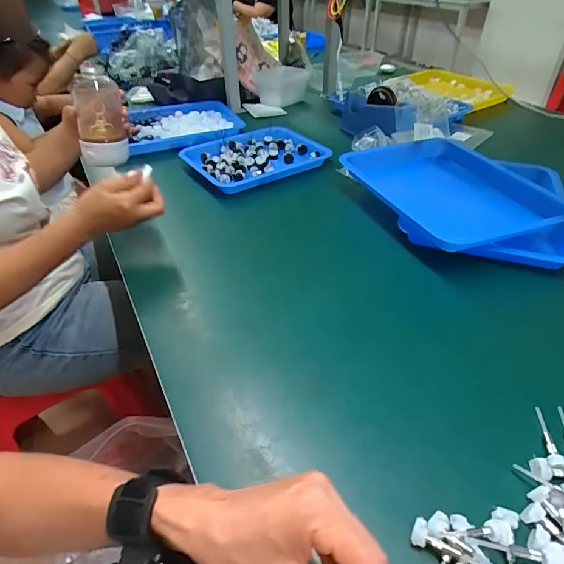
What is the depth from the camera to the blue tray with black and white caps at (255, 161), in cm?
86.8
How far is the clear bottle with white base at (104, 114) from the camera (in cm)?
66.8
